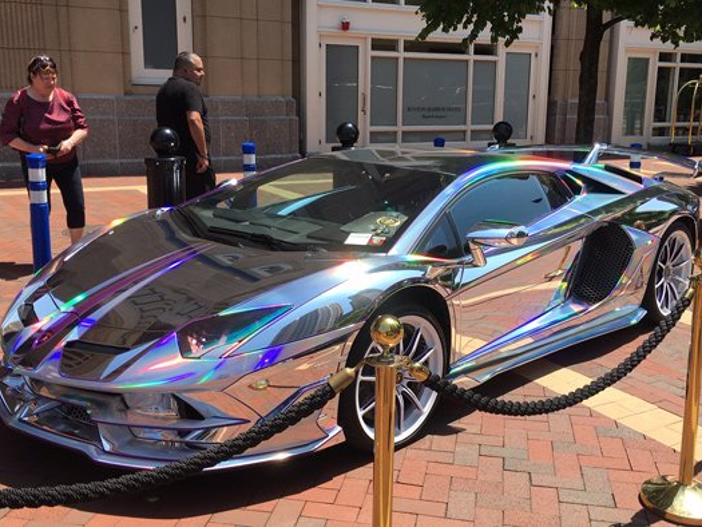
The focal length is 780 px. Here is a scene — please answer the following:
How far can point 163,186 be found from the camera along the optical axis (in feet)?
19.0

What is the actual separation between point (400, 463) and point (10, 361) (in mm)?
1723

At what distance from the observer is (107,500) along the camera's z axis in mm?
3083

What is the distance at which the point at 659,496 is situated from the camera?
3.15 metres

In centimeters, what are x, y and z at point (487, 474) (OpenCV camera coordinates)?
(60, 92, 339)

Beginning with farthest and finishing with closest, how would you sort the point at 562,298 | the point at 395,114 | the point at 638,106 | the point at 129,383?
the point at 638,106, the point at 395,114, the point at 562,298, the point at 129,383

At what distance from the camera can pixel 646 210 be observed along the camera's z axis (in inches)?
197

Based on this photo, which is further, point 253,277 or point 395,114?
point 395,114

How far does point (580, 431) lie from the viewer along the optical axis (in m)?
3.83

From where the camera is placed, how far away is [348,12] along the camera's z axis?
49.6 ft

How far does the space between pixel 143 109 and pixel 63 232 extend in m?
5.48

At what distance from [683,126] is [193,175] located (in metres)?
17.3

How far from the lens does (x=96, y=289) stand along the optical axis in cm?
347

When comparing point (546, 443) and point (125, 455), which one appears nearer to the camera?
point (125, 455)

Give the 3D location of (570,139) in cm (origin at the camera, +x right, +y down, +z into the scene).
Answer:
(504, -284, 1781)

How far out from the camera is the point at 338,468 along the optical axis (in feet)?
11.0

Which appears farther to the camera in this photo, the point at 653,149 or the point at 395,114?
the point at 653,149

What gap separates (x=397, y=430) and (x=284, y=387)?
766 millimetres

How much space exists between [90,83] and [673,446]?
36.3 ft

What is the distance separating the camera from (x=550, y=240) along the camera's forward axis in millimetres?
4287

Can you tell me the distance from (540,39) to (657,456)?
15236mm

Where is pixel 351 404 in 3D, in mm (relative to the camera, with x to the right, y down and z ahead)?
(0, 587, 3237)

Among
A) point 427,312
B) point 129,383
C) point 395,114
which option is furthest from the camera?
point 395,114
